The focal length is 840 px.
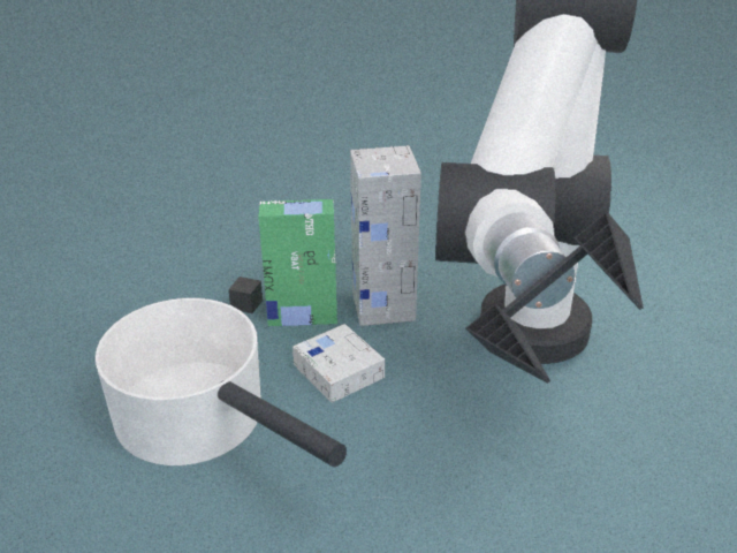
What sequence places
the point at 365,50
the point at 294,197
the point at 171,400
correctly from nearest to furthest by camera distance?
1. the point at 171,400
2. the point at 294,197
3. the point at 365,50

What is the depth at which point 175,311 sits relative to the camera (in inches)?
37.87

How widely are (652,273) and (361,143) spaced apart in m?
0.580

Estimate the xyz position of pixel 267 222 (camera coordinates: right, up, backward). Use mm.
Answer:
(-118, 63, -983)

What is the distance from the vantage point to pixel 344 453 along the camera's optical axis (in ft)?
2.417

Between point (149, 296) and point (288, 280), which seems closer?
point (288, 280)

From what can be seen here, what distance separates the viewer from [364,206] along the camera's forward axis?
97.2cm

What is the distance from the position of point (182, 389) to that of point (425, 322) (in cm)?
31.7

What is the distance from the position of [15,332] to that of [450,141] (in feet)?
2.681

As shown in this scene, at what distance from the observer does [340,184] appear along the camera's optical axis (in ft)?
4.538

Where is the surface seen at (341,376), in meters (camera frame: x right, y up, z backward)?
(-0.031, -0.112, -0.946)

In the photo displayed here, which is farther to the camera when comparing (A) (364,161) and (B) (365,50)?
(B) (365,50)

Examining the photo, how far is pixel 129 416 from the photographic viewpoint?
33.29 inches

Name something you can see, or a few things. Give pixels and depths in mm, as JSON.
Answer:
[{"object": "pot", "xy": [185, 365], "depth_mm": 1000}, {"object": "box", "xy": [298, 262], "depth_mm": 1016}]

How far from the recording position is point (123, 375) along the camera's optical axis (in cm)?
94.8

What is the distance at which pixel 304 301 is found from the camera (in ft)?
3.444

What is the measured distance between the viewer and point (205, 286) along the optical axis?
45.03 inches

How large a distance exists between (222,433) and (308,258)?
0.810 ft
